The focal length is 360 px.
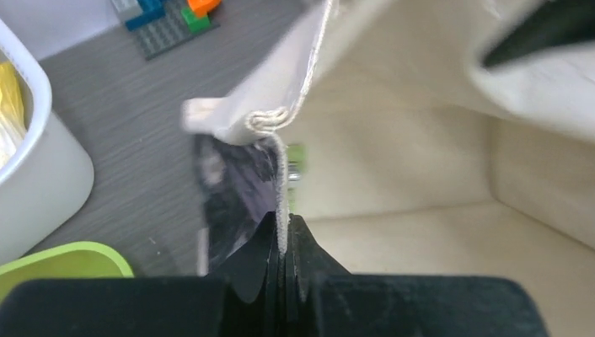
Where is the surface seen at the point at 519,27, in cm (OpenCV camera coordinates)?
(9.9, -6.3, 16.4)

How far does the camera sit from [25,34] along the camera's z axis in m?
0.536

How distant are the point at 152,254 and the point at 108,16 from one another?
40.9cm

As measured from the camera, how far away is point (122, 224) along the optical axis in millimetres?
435

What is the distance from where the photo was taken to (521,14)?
164 millimetres

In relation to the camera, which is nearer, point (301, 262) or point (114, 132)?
point (301, 262)

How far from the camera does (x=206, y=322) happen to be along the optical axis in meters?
0.032

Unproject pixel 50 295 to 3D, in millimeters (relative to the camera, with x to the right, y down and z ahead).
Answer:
(-23, 12, 32)

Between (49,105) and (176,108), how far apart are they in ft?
0.613

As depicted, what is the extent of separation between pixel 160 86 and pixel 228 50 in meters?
0.117

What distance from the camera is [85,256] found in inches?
13.88

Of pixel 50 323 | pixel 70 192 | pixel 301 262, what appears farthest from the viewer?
pixel 70 192

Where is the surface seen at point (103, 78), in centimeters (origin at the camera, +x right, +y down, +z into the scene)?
(-29.3, -13.5, 54.0)

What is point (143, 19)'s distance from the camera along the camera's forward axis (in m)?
0.567

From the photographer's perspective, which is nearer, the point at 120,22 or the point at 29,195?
the point at 29,195

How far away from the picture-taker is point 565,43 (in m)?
0.162

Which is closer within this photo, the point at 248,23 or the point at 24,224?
the point at 24,224

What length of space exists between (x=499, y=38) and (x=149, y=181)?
0.412m

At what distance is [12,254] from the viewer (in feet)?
1.298

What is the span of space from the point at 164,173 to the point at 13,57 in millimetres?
198

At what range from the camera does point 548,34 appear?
0.157 metres

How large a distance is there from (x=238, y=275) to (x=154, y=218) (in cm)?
39.4

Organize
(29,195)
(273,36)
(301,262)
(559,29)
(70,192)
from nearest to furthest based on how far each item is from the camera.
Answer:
(301,262), (559,29), (29,195), (70,192), (273,36)
